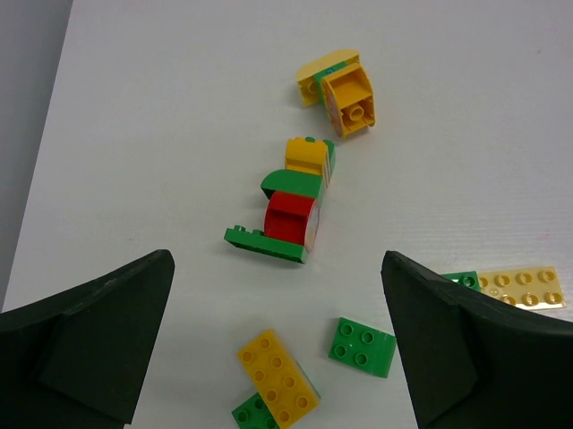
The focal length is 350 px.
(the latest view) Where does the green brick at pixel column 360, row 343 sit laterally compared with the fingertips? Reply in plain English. 5.9 cm right, approximately.
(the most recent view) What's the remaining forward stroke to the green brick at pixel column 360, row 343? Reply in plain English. Around 1.1 cm forward.
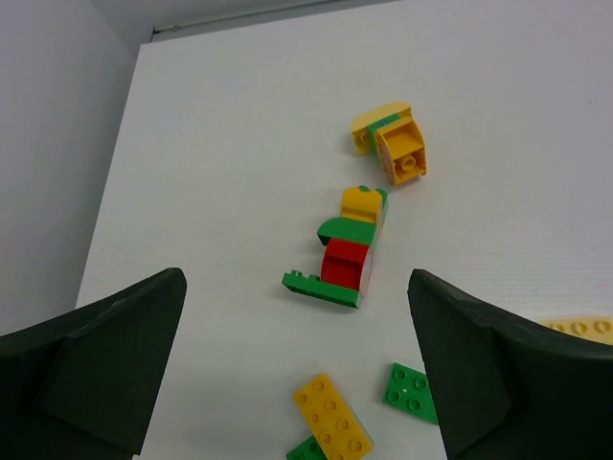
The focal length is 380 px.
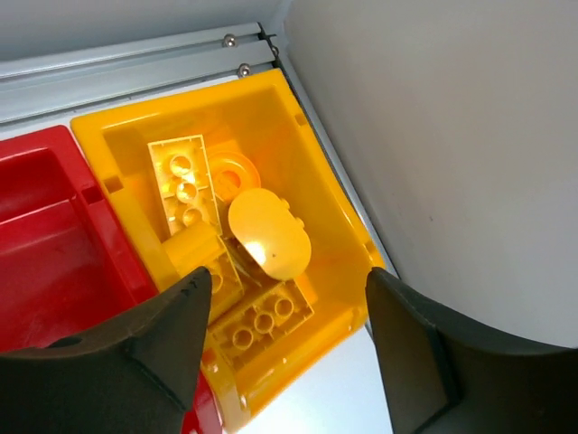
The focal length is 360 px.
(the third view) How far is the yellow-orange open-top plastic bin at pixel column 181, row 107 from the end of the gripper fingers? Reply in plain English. It's 10.7 cm.
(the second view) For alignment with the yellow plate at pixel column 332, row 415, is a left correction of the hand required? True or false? False
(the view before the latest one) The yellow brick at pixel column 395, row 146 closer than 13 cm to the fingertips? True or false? False
